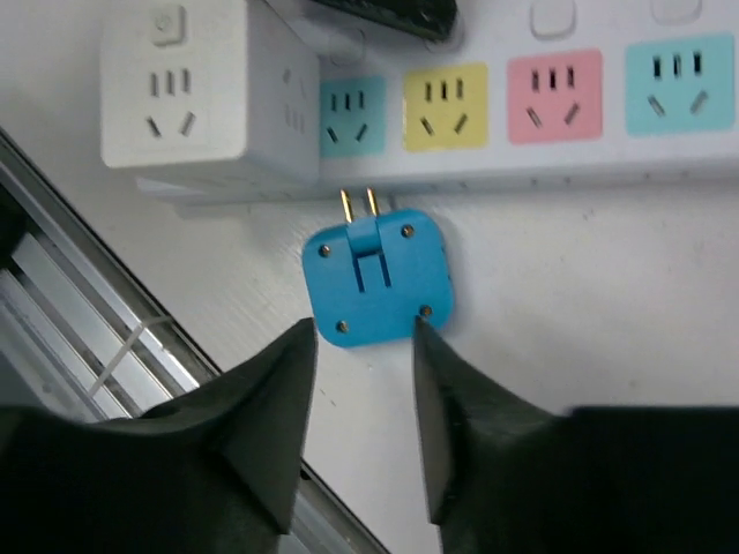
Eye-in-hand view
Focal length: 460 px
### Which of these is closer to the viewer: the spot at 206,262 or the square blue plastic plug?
The square blue plastic plug

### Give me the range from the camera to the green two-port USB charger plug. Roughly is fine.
There isn't a green two-port USB charger plug in this view.

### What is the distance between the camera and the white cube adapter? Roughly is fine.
15 centimeters

